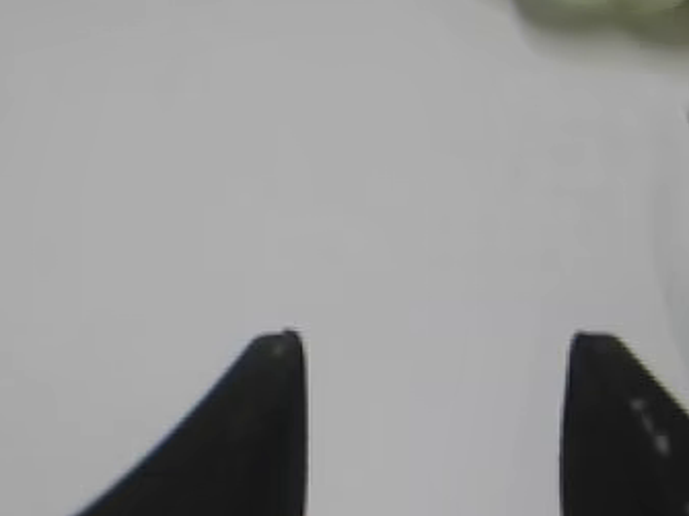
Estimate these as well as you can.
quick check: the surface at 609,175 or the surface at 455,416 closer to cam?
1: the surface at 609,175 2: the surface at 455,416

2

